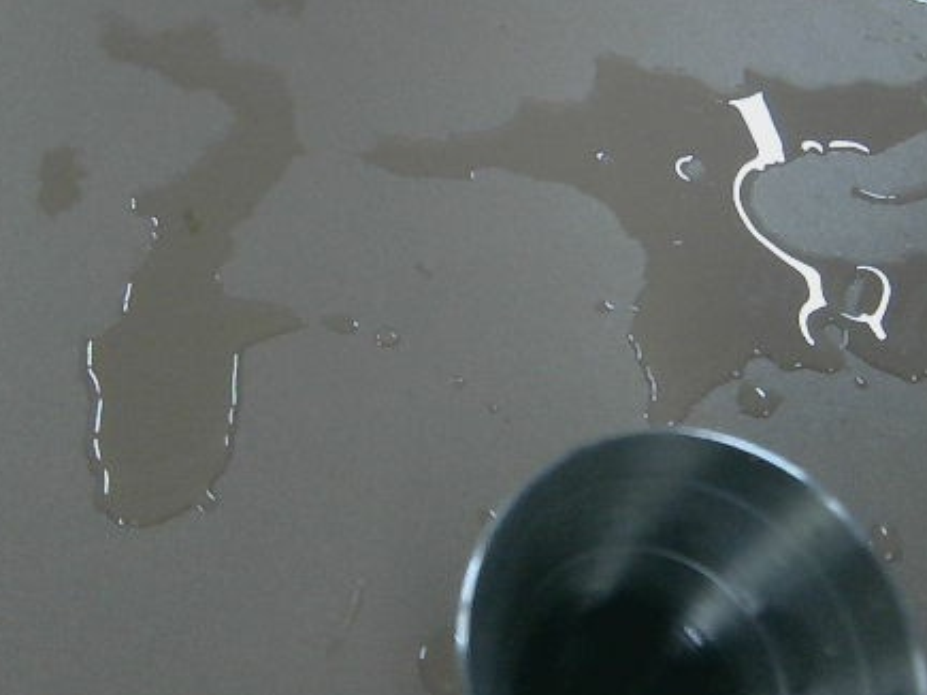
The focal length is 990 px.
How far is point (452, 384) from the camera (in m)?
0.24
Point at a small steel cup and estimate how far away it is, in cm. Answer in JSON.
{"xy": [670, 578], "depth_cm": 12.8}
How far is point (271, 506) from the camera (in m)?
0.22
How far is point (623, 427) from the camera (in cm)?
23.8
